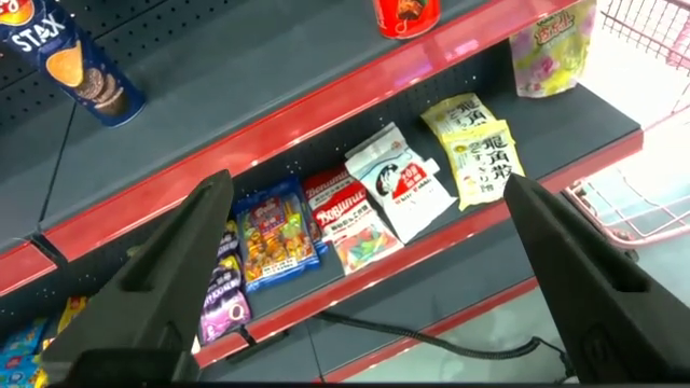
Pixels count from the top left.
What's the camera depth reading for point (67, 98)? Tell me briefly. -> Looks like 574 mm.
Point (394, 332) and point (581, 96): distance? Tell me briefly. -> They're about 739 mm apart.
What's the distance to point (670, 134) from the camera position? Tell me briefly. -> Roughly 1113 mm from the viewpoint.
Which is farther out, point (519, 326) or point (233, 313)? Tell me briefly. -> Point (519, 326) is deeper.
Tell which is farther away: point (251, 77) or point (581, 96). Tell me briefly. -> Point (581, 96) is more distant.
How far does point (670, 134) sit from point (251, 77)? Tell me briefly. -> Best guess: 1332 mm.
